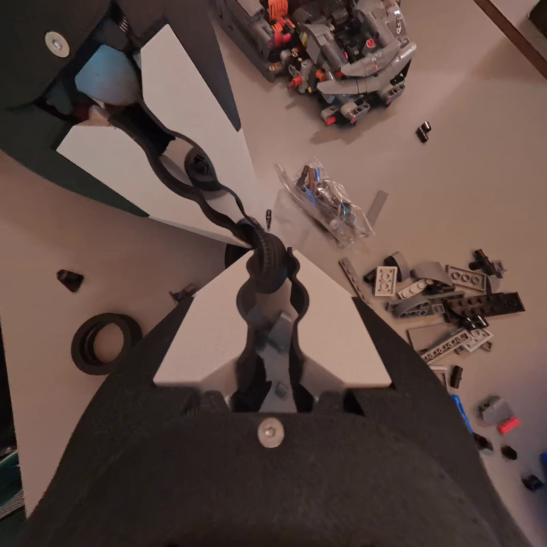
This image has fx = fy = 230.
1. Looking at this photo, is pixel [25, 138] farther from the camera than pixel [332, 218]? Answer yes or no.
No
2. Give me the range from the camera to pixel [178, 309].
0.086 m
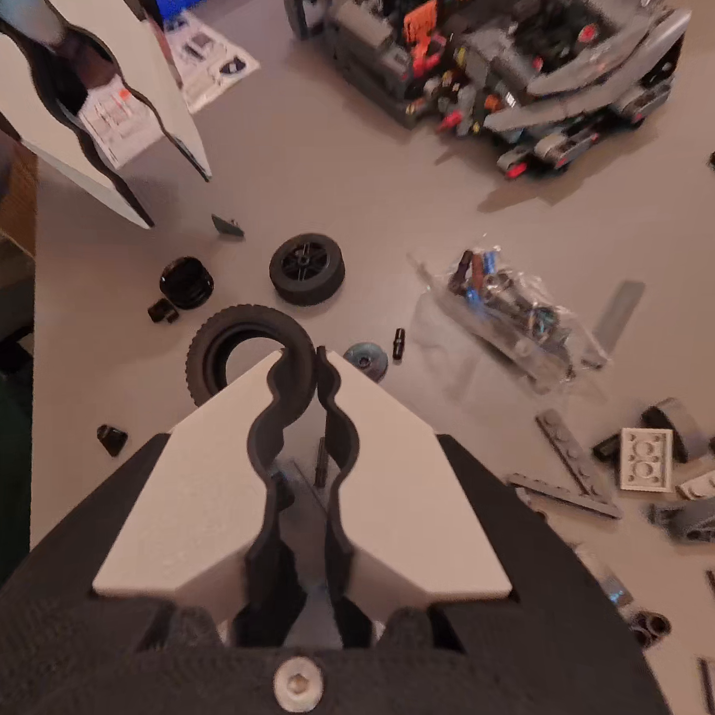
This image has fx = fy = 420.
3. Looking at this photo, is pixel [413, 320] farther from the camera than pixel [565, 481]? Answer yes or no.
Yes
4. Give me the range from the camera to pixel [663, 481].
0.176 m
